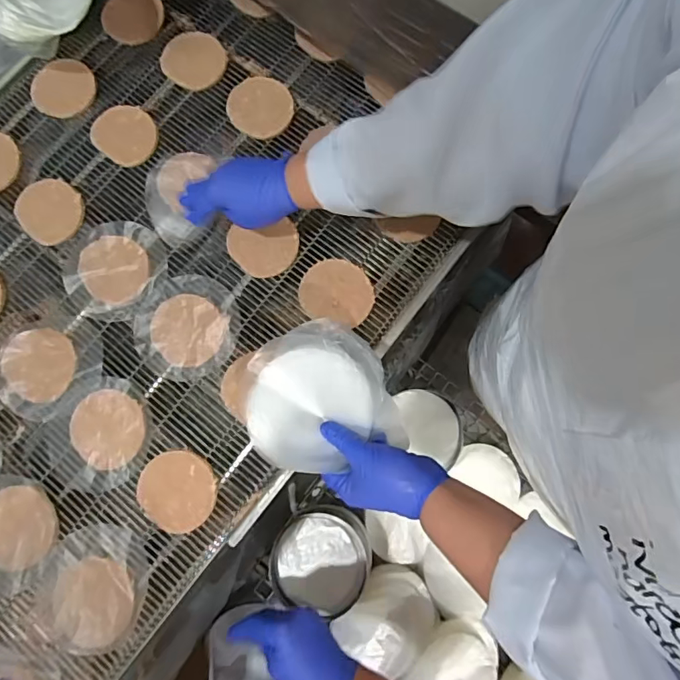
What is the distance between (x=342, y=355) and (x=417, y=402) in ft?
1.06

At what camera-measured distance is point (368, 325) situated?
56.4 cm

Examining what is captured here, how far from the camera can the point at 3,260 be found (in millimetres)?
620

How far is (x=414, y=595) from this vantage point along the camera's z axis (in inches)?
30.34

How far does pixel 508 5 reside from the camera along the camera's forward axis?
306 mm

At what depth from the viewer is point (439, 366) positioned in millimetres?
1334

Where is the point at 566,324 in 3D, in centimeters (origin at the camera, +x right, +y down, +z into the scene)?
(11.5, -0.8, 24.2)

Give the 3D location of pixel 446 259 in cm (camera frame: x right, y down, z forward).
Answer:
(12.6, -9.6, 56.3)

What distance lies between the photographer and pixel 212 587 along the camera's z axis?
2.470ft

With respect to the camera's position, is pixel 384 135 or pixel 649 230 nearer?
pixel 649 230

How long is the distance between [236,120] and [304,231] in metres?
0.18

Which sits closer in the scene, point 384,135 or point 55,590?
point 384,135

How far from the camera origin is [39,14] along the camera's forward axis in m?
0.56

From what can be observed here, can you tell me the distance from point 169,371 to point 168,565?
210 mm

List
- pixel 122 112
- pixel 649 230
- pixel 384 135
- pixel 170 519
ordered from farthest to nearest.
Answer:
pixel 122 112, pixel 170 519, pixel 384 135, pixel 649 230

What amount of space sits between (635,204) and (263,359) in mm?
367

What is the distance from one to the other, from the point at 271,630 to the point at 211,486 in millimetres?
171

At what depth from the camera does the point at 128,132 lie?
63.2 cm

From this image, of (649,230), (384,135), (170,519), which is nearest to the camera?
(649,230)

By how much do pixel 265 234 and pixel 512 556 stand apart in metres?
0.42

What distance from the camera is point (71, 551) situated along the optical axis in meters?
0.56

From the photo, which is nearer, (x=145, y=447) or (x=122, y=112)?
(x=145, y=447)

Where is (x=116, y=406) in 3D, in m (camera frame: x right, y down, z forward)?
(-0.250, 0.073, 0.572)
